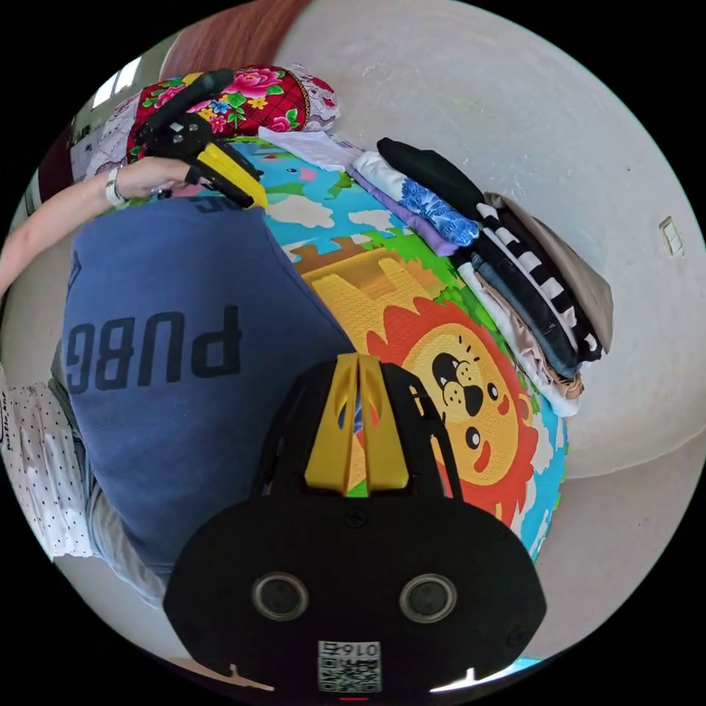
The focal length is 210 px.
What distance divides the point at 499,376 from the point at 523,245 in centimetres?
30.0

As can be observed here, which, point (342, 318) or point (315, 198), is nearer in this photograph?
point (342, 318)

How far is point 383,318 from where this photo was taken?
11.89 inches

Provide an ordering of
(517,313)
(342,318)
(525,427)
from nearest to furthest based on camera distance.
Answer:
(342,318) → (525,427) → (517,313)

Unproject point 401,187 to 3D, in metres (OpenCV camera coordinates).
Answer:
(0.115, -0.428, 0.403)

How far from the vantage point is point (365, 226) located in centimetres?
40.3

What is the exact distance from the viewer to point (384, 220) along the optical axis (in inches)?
17.56

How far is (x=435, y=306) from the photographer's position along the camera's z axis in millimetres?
369

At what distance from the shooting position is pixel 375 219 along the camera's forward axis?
43.2 centimetres

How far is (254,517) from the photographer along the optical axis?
0.043m

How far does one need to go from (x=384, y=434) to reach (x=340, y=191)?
0.594m

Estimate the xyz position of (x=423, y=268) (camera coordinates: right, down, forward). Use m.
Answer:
(0.147, -0.196, 0.411)

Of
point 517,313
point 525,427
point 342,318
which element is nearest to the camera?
point 342,318

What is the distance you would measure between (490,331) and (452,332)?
15.8 centimetres

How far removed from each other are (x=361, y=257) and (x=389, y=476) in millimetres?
361

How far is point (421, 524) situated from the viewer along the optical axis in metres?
0.042

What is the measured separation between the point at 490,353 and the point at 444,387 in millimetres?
185

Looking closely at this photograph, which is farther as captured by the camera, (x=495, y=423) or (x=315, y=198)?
(x=315, y=198)

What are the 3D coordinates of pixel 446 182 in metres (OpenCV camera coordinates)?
(0.226, -0.441, 0.372)

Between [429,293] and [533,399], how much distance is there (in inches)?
15.04

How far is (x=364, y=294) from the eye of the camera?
1.011ft

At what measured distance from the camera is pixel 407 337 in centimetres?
30.4

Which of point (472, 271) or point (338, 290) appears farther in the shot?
point (472, 271)
